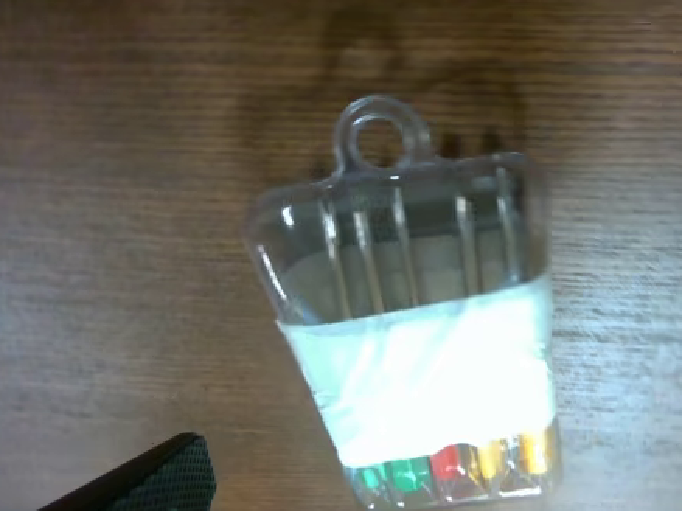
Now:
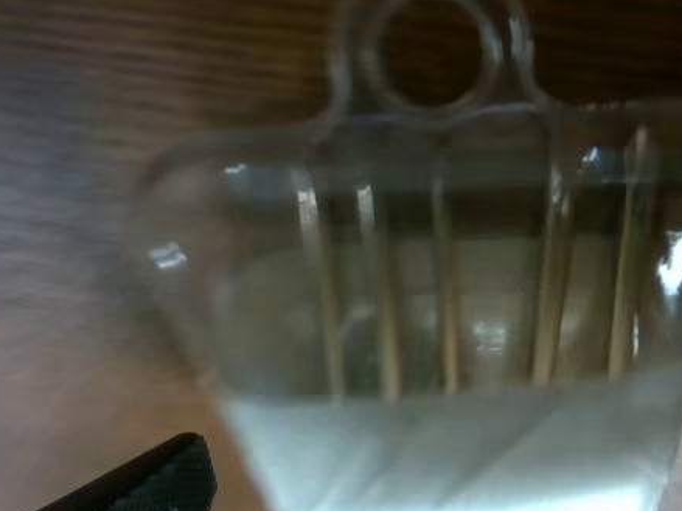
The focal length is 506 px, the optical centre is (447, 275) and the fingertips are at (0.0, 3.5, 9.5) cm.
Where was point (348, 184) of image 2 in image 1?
[348, 211]
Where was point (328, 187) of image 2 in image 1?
[336, 216]
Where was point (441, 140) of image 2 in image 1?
[394, 182]
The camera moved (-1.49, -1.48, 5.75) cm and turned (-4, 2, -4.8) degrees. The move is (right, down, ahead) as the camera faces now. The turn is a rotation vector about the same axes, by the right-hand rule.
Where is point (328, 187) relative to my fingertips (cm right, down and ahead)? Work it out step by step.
In image 1: (336, 216)
Lens distortion: small, but the parallax is too slight for a reliable depth
Estimated depth ≈ 8.0 cm
Right of the camera = (x - centre x) · depth / focal length = (328 - 447) · 8.0 / 506 = -1.9 cm
Down from the camera = (y - centre y) · depth / focal length = (187 - 275) · 8.0 / 506 = -1.4 cm
From the fingertips = (right, down, depth) - fingertips = (-1.9, -1.4, 8.0) - (0.0, 3.5, 9.5) = (-1.9, -4.9, -1.5) cm
Between the fingers? no
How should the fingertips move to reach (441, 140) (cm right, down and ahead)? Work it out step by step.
In image 1: (394, 182)
Lens distortion: small
Corrected for the turn = (394, 182) rotated by (4, -2, 4.8) degrees = (385, 140)
Shift in x = 385 - 441 = -56 px
Pixels from centre = 385 - 447 = -62 px
Depth = (focal length · move right - pixels from centre · move ahead) / shift = (506 · (-1.49) - (-62) · 5.75) / (-56) = (-753.94 - (-356.5)) / (-56) = -397.44 / (-56) = 7.1 cm
Right of the camera = (x - centre x) · depth / focal length = (441 - 447) · 7.1 / 506 = -0.1 cm
Down from the camera = (y - centre y) · depth / focal length = (140 - 275) · 7.1 / 506 = -1.9 cm
From the fingertips = (right, down, depth) - fingertips = (-0.1, -1.9, 7.1) - (0.0, 3.5, 9.5) = (-0.1, -5.4, -2.4) cm
Between the fingers? no
